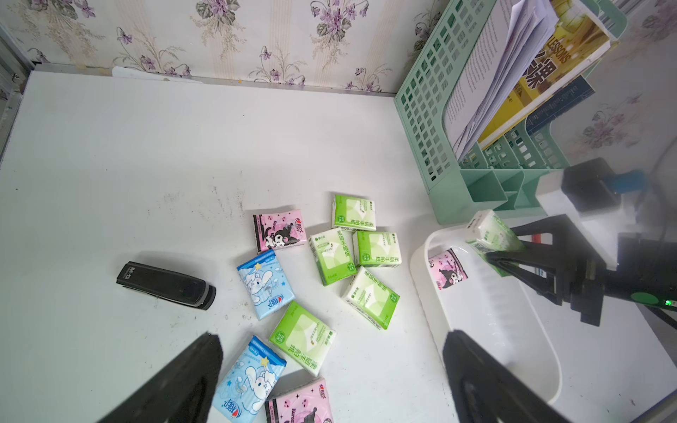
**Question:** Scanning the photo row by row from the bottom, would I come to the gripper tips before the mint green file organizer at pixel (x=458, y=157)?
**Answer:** yep

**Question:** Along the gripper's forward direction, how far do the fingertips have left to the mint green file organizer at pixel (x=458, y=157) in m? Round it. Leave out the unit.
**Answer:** 0.36

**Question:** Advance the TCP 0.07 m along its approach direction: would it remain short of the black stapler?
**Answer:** yep

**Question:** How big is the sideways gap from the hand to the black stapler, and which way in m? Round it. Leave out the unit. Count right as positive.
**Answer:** -0.20

